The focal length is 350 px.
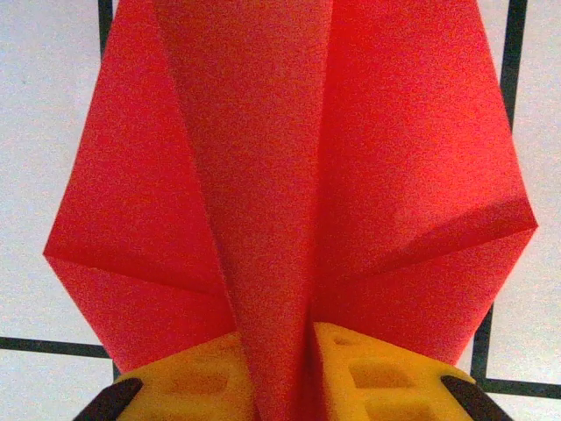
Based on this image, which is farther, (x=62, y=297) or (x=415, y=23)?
(x=62, y=297)

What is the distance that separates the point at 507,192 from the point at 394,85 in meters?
0.037

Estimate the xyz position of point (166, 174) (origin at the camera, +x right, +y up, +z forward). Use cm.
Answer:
(-2.9, 1.0, 8.8)

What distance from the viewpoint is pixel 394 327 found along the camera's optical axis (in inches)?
3.34

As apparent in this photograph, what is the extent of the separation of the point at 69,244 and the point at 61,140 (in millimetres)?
29

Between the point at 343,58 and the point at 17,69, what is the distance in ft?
0.284

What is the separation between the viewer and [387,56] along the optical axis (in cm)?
7.9

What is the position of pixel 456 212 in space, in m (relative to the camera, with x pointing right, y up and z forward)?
(0.042, 0.000, 0.083)

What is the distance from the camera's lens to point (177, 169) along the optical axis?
8.8 cm

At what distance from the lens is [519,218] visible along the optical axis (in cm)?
8.2

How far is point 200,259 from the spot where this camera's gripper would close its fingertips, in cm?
3.2

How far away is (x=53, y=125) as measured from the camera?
3.69 inches

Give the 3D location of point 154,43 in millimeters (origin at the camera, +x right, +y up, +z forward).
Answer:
(-31, 42, 84)

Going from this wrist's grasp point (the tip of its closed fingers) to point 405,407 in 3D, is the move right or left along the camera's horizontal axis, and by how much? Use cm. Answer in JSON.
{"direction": "right", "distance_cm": 1.9}

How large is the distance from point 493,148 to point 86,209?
102 mm

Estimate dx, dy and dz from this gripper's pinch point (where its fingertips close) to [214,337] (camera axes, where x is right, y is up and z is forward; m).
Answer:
(-0.019, 0.003, -0.004)

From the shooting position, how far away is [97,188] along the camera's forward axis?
3.52 inches

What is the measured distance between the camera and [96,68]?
90mm

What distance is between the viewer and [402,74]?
0.080 m

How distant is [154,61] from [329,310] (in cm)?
7.5

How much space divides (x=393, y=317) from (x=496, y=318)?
2.8 centimetres

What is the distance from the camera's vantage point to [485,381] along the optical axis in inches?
3.56
